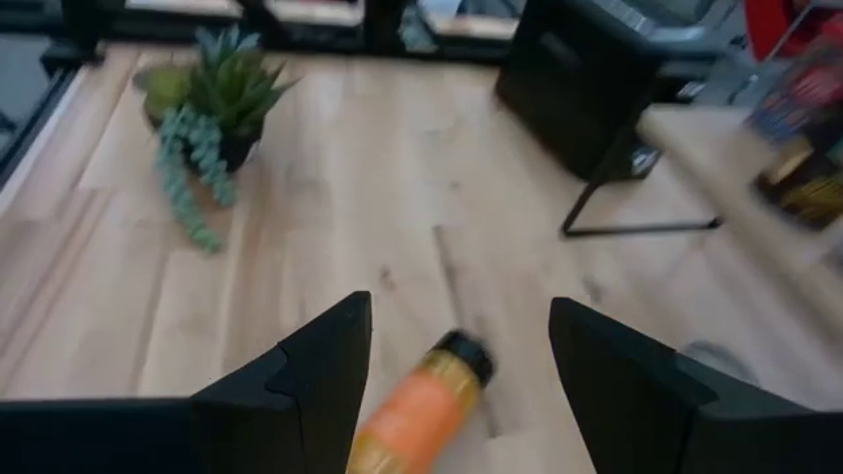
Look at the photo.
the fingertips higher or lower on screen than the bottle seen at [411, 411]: higher
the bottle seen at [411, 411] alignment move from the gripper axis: 1.8 cm to the left, 12.3 cm down
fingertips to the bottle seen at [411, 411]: 15.9 cm
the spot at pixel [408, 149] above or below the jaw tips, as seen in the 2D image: above
